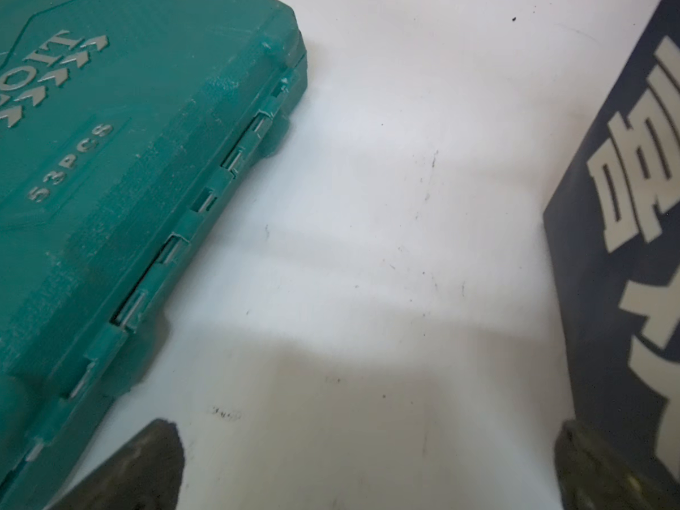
Right or left: which way to slide the gripper toward the tool case at 59,210?
Left

remaining TCP advance to the tool case at 59,210? Roughly is fine.
Approx. 58 mm

Vertical offset of the tool case at 59,210 w.r.t. gripper axis, gripper frame. Roughly is fine.
Up: 33 mm

